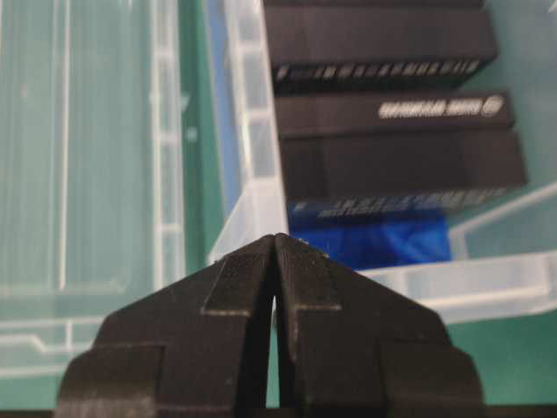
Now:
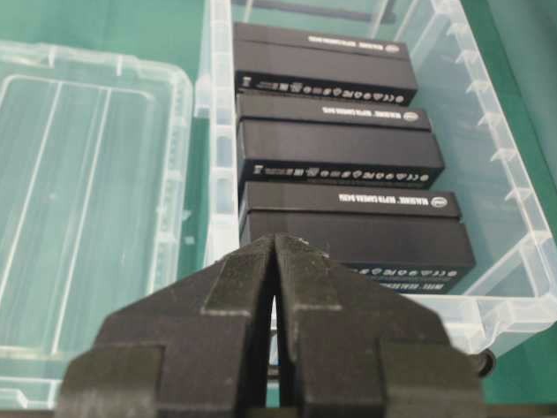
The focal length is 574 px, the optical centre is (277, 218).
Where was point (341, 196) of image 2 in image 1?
[382, 111]
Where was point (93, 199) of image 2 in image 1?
[73, 92]
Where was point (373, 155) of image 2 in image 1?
[417, 47]
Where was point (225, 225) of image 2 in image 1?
[266, 192]
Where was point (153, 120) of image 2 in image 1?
out of view
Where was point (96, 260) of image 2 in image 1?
[90, 170]
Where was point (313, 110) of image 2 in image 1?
out of view
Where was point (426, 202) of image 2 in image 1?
[477, 110]
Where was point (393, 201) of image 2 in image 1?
[440, 111]
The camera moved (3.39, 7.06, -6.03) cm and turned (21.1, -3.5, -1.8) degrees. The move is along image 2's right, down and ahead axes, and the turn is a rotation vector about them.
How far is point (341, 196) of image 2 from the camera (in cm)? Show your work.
Match in image 1: (382, 111)
Lens distortion: small
Corrected for the turn = (382, 111) rotated by (-21.1, 3.5, 1.8) degrees = (419, 329)
Disparity in y = 329 − 196 = 133 px
Pixels from centre = 329 − 218 = 111 px
Depth = (focal length × move down − pixels from centre × move ahead) / disparity = (574 × 7.06 − 111 × (-6.03)) / 133 = (4052.44 − (-669.33)) / 133 = 4721.77 / 133 = 35.5 cm
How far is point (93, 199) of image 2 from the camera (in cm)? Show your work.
Match in image 1: (73, 92)
Lens distortion: small
Corrected for the turn = (73, 92) rotated by (-21.1, 3.5, 1.8) degrees = (115, 301)
Disparity in y = 301 − 199 = 102 px
Pixels from centre = 301 − 218 = 83 px
Depth = (focal length × move down − pixels from centre × move ahead) / disparity = (574 × 7.06 − 83 × (-6.03)) / 102 = (4052.44 − (-500.49)) / 102 = 4552.93 / 102 = 44.6 cm
